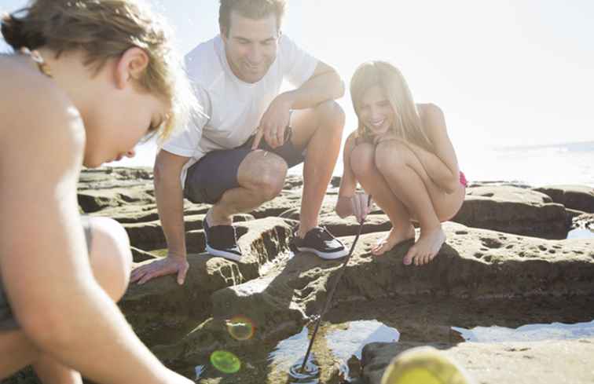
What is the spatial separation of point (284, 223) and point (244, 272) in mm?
1016

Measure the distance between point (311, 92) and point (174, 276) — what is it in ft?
4.83

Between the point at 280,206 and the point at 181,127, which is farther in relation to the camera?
the point at 280,206

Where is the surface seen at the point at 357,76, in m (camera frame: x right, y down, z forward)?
(0.39, -0.75, 3.29)

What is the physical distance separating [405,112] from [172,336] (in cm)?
185

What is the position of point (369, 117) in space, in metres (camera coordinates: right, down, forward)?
(0.46, -0.47, 3.24)

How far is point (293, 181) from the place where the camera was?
11578 millimetres

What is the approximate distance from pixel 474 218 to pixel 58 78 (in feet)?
14.3

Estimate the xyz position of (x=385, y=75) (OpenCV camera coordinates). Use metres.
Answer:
(0.55, -0.73, 3.20)

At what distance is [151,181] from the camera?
47.0ft

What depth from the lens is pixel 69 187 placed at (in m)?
0.99

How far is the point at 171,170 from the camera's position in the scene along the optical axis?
280 cm

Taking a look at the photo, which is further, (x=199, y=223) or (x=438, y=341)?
(x=199, y=223)

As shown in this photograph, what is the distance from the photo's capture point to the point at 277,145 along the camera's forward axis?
3.06 metres

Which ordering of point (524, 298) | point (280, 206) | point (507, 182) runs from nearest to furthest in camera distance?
point (524, 298)
point (280, 206)
point (507, 182)

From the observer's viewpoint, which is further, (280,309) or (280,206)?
(280,206)

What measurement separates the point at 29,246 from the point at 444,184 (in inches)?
100

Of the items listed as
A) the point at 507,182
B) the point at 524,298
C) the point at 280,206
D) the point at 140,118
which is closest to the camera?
the point at 140,118

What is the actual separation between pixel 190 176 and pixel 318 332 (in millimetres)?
1399

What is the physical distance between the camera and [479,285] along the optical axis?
2789mm

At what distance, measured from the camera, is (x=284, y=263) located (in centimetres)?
352

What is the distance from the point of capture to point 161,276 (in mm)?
2623

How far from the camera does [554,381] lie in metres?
1.47
